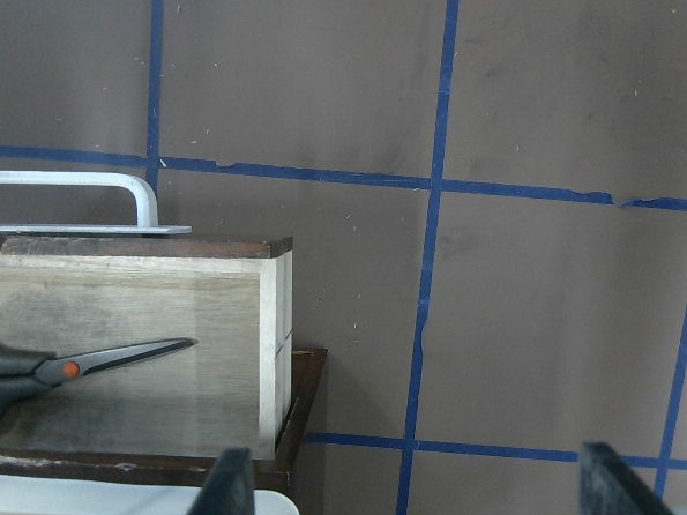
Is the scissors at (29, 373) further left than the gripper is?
yes

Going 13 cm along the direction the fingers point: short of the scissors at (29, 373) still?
yes

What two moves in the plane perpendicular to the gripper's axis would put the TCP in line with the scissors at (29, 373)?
23.0 cm left; 2.9 cm down

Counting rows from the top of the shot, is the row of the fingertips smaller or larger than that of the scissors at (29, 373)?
larger

